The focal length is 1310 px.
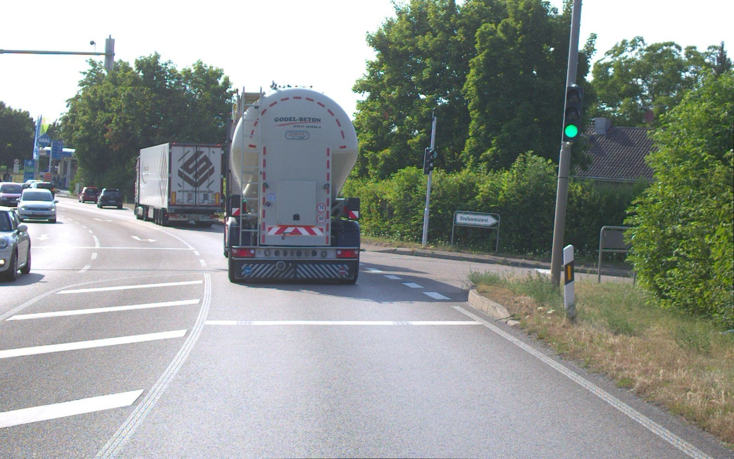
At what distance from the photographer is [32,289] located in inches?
883

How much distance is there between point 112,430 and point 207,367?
3505 millimetres

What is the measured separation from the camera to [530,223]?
4288cm

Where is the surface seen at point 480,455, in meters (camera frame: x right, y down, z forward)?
(0.71, 1.42, 8.09)

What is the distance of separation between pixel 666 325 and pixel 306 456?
10195mm

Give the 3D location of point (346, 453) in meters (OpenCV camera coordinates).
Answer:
(-0.11, 1.41, 8.15)

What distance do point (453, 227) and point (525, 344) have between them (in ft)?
99.5

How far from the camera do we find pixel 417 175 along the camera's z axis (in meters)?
47.2

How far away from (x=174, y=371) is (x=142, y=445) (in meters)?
3.69

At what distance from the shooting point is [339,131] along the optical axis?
24.9m

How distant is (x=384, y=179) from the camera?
51610 millimetres

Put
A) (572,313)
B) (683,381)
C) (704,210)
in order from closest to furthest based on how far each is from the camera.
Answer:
1. (683,381)
2. (572,313)
3. (704,210)

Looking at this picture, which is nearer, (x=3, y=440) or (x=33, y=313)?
(x=3, y=440)

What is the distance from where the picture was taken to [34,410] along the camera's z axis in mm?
9699

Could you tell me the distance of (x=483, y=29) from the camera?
5278 centimetres

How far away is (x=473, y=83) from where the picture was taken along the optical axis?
52538 mm

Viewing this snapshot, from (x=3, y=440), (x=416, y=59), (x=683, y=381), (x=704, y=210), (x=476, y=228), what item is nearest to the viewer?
(x=3, y=440)

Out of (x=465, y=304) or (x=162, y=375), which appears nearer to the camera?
(x=162, y=375)

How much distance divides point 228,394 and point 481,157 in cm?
3906

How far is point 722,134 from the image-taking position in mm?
19416

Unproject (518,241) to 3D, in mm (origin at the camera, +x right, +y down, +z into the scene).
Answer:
(5062, 526, 43010)

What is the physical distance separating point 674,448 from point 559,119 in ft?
133

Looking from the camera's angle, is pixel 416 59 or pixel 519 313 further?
pixel 416 59
